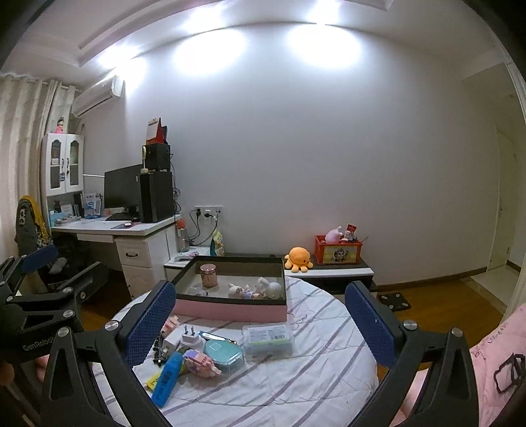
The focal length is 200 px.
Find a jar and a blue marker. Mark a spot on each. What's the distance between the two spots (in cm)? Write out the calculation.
Jar: at (209, 278), depth ≈ 52.5 cm
Blue marker: at (165, 384), depth ≈ 19.7 cm
Offset across the image ≈ 8.4 cm
Depth offset = 52.5 - 19.7 = 32.8 cm
Total distance = √(offset across the image² + depth offset²) = √(8.4² + 32.8²) = 33.9 cm
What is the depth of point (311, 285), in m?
0.525
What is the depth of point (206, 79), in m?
1.347
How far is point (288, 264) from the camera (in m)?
1.312
